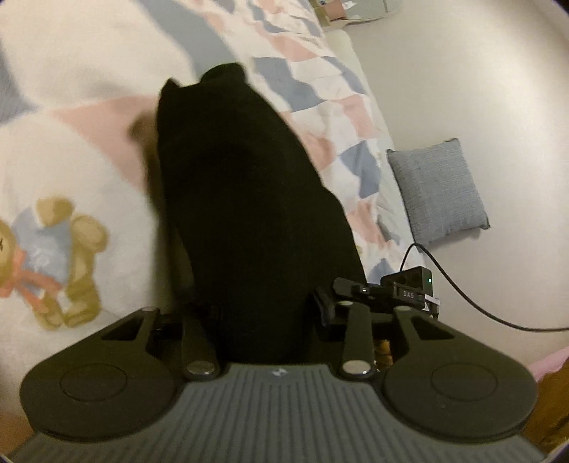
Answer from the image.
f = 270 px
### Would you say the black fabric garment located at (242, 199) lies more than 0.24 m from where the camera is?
nope

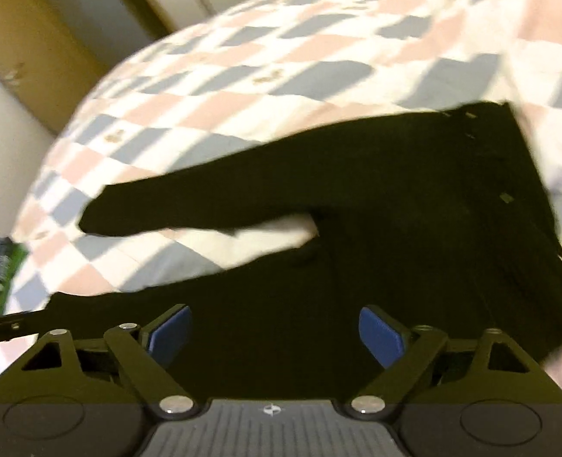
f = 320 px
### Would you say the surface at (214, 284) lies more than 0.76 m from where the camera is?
nope

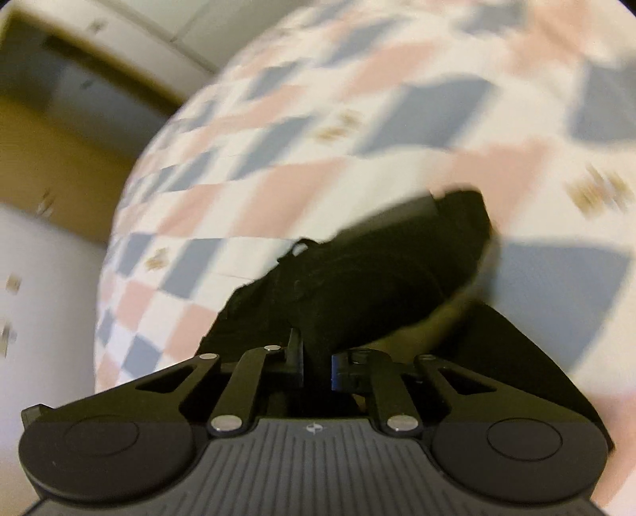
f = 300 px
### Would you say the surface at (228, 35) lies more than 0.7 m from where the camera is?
yep

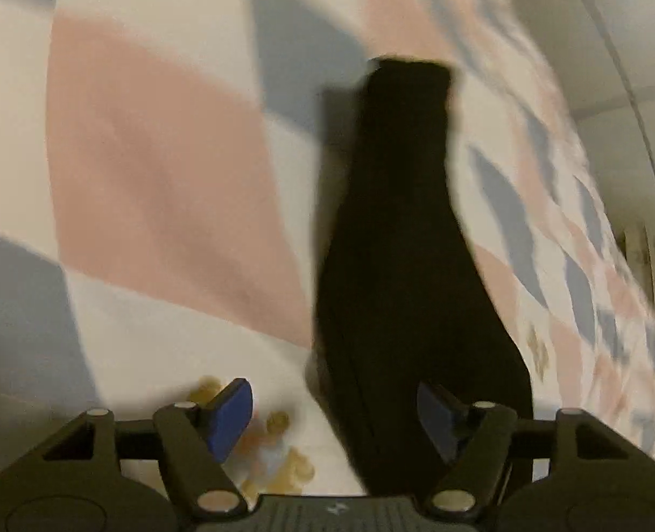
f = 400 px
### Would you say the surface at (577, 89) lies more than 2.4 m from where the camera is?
nope

